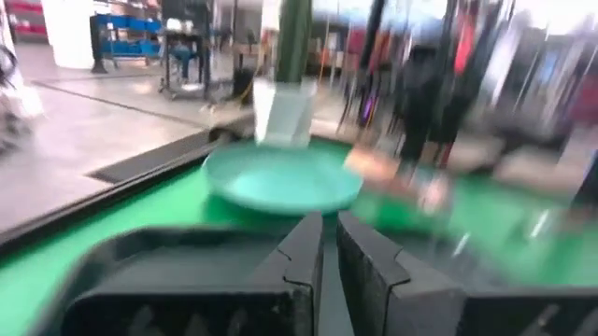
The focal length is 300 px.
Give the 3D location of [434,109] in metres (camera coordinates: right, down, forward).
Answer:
(0.288, -0.133, 0.654)

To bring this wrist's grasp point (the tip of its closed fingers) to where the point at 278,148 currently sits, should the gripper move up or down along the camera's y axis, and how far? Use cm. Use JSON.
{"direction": "up", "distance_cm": 6.3}

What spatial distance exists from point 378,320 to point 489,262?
37.5 cm

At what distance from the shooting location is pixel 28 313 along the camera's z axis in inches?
9.67

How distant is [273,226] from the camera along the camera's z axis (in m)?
0.391

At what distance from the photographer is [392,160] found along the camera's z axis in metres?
0.701

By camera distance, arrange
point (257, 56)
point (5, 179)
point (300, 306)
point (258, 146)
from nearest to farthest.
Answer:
point (300, 306) < point (258, 146) < point (5, 179) < point (257, 56)

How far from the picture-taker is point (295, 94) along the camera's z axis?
0.634 meters

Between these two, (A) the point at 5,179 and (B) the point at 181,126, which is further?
(B) the point at 181,126

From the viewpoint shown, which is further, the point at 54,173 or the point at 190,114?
the point at 190,114

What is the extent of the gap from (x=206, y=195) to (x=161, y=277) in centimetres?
17.0

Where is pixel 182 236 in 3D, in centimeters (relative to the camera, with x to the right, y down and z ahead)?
(-13.8, 7.6, 34.9)

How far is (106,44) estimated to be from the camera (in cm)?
524.3

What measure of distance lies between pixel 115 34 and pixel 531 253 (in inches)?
255.83

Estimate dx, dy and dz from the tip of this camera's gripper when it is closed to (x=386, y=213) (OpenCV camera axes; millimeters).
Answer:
(125, 49, 371)

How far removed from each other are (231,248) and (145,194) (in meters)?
0.172

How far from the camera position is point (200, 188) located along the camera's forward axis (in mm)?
470

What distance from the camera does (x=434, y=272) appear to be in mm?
63

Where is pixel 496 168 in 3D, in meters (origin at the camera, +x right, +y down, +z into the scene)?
(0.461, -0.005, 0.709)

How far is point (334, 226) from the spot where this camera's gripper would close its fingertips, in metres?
0.009

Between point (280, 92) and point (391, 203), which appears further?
point (280, 92)

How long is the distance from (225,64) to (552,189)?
515.5 centimetres

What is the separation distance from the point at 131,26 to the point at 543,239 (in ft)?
21.054

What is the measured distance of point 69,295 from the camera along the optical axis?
0.792 ft

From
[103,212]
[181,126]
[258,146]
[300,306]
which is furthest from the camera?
[181,126]

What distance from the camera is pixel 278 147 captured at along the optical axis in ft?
2.023

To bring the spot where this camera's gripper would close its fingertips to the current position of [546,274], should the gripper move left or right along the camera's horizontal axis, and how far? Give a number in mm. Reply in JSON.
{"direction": "right", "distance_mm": 312}
